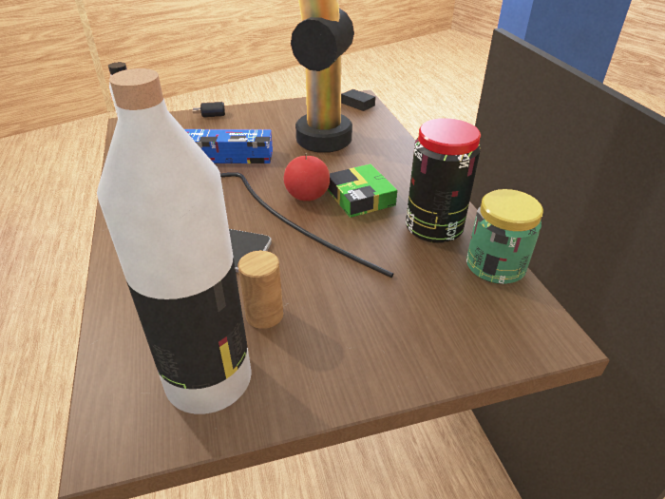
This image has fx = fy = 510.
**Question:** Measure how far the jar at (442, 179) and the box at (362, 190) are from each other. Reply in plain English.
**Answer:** Estimated: 15.0 centimetres.

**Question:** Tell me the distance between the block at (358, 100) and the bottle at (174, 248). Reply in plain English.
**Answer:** About 74.2 centimetres, straight-line.

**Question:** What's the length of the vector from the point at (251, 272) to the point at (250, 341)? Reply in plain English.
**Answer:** They're about 8.4 centimetres apart.

